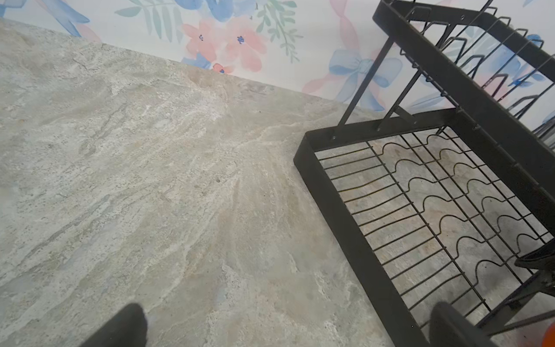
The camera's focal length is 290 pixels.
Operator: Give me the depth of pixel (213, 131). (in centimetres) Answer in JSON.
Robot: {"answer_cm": 43.9}
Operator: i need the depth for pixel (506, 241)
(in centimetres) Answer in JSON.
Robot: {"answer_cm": 48.6}
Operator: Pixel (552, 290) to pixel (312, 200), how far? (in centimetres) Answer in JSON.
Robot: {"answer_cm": 33.3}
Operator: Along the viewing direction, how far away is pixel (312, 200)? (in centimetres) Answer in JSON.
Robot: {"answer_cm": 41.9}
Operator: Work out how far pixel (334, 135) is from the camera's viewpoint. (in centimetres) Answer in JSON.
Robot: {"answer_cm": 45.8}
